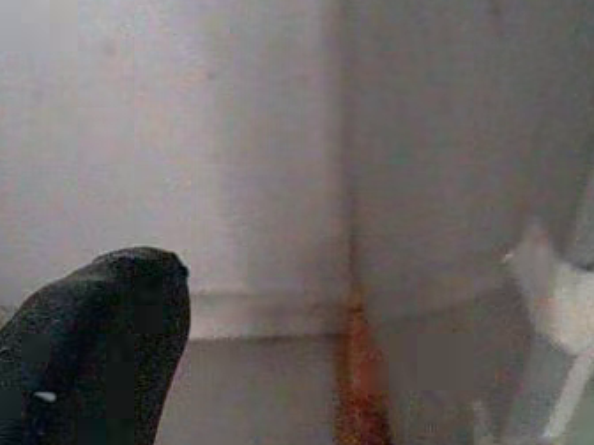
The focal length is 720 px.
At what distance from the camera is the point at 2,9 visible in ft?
2.051

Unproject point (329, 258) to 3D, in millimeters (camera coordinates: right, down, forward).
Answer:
(41, 45, 890)

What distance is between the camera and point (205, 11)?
0.626 metres

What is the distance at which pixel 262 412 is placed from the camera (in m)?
0.892

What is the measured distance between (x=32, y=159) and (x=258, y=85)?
24.7 cm

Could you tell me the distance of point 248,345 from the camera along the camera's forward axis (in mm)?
952

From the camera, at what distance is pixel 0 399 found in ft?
0.214

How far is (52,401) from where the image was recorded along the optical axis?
0.065 meters

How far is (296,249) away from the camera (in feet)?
2.863

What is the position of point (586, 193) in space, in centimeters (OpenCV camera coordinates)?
(7.2, -0.7, 17.3)

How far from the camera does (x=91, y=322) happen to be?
0.076 metres

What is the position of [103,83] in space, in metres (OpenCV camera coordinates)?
(-0.176, -0.127, 0.684)

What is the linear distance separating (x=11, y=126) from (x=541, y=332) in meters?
0.622

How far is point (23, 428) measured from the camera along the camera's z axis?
0.062 m

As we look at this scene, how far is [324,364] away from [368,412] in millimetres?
191
